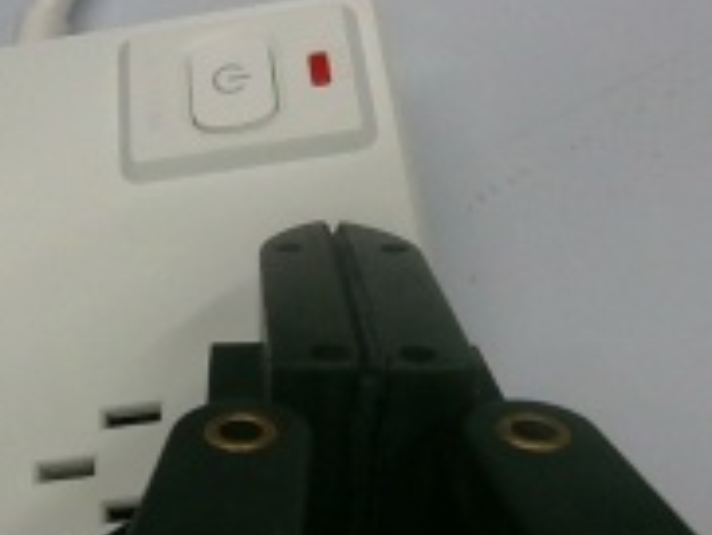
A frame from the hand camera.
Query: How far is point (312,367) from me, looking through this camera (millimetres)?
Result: 83 mm
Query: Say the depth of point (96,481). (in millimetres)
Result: 107 mm
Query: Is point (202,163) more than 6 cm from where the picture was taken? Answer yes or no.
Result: yes
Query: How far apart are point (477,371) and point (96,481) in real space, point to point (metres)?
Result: 0.054 m
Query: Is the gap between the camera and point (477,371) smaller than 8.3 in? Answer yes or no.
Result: yes
